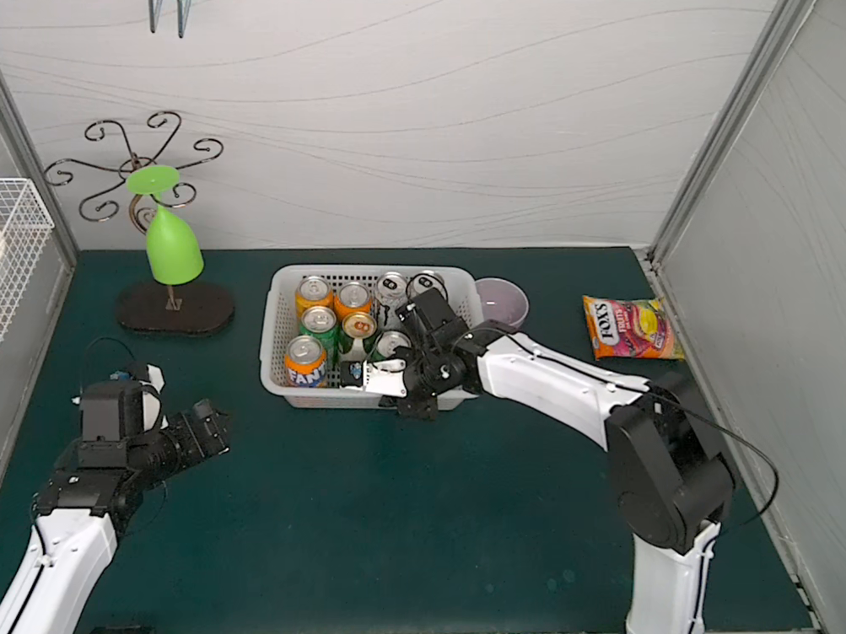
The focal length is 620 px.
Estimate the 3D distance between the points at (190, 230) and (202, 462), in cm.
39.3
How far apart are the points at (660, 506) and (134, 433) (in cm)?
50.7
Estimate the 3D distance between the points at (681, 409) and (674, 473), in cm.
5.5
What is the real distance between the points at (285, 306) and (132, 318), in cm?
28.3
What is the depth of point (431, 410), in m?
0.86
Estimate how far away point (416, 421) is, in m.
0.85
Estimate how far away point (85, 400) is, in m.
0.63
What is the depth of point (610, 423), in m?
0.53
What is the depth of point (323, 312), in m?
1.00
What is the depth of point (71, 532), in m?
0.54
